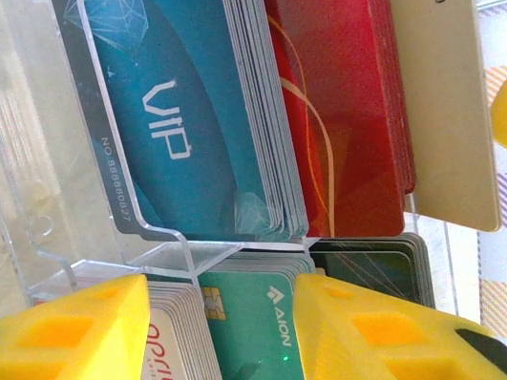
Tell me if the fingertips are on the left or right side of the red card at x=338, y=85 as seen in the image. left
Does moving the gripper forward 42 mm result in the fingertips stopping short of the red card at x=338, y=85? no
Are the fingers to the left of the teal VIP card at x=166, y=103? no
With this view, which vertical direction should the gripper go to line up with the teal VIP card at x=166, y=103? up
